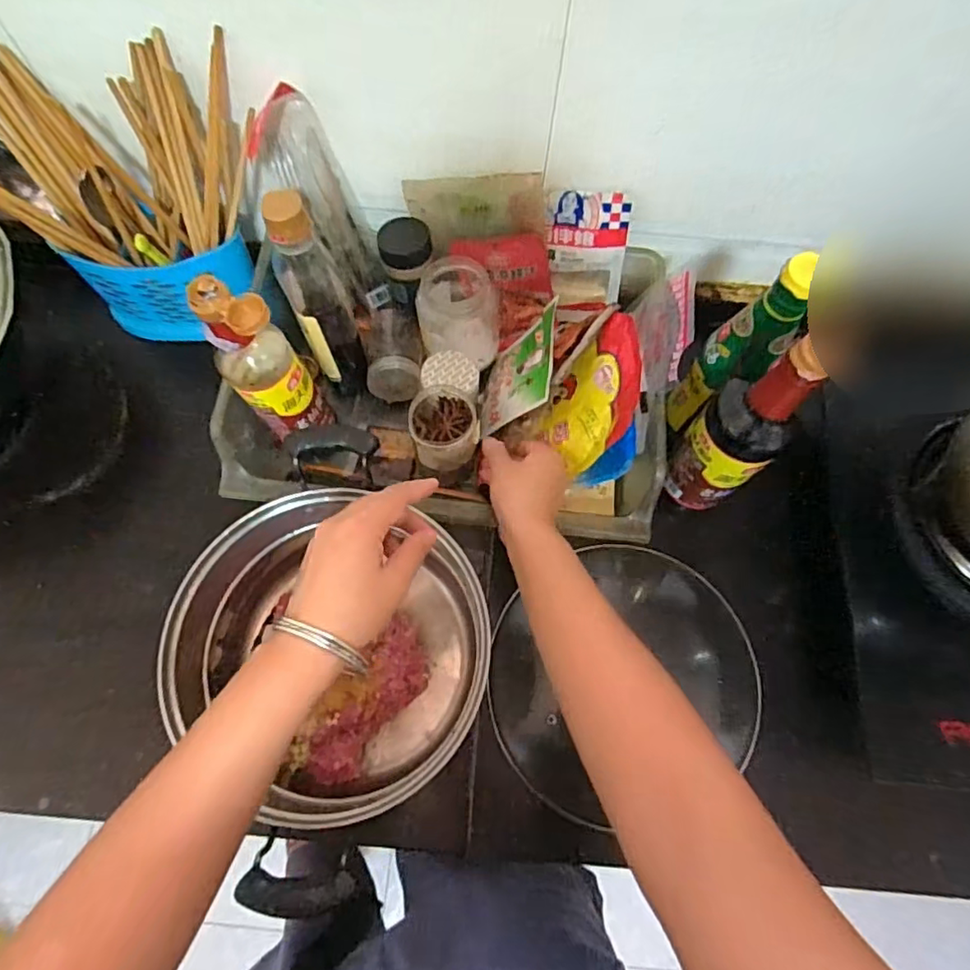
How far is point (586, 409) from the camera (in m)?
0.535
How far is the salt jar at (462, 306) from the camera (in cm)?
64.5
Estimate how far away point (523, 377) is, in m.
0.596
